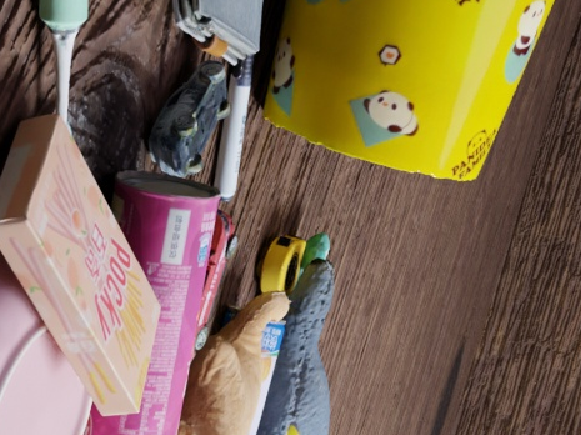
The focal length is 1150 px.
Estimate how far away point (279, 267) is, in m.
1.046
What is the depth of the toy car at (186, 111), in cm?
77.9
